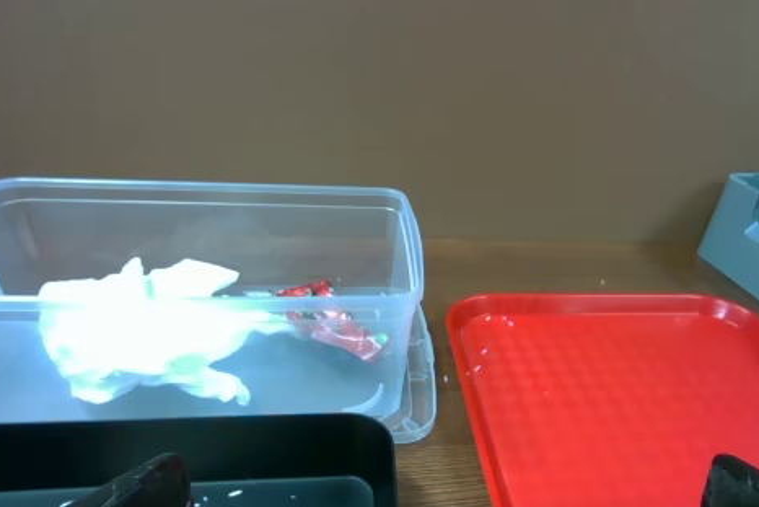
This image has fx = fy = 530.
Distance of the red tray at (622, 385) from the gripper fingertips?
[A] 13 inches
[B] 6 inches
[A]
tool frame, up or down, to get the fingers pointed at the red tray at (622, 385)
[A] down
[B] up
[A]
